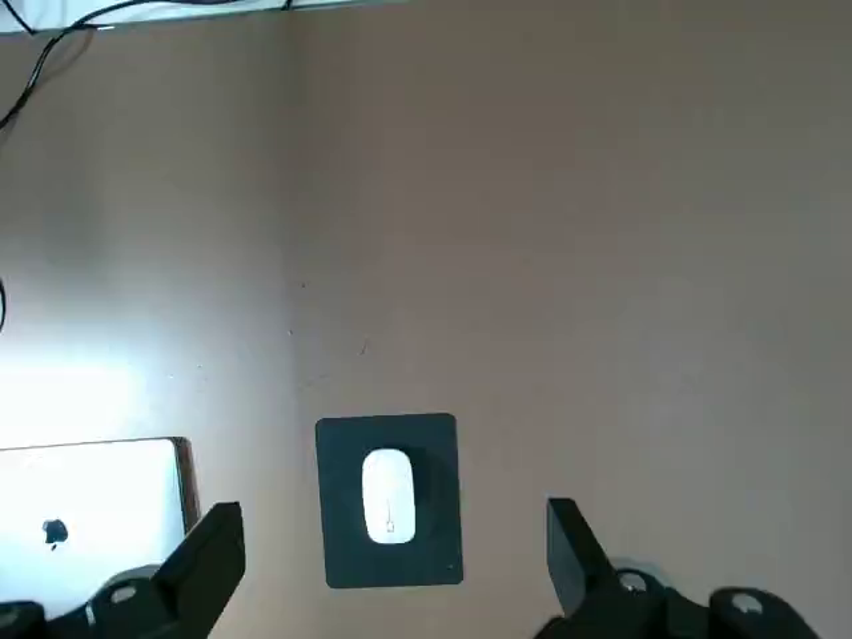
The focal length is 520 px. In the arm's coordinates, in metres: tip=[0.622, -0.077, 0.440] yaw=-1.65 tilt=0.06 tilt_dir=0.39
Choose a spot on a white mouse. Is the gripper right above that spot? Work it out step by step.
White mouse: pixel (386, 478)
Where the gripper would land: (432, 347)
Offset right in the image ~ -0.053 m
Offset up in the image ~ -0.146 m
Image right, in the arm's axes = (cos(yaw), sin(yaw)) = (cos(-1.65), sin(-1.65)) = (-0.079, -0.997)
Image up, in the arm's axes = (-sin(yaw), cos(yaw)) = (0.997, -0.079)
Move = offset right * image right + offset up * image up = -0.053 * (-0.079, -0.997) + (-0.146) * (0.997, -0.079) = (-0.141, 0.064) m
Target = tip + move = (0.622, -0.077) + (-0.141, 0.064) = (0.481, -0.013) m
Distance to move = sqrt((-0.141)**2 + 0.064**2) = 0.155 m
Lined up (within 0.02 m)? 0.155 >= 0.02, so no
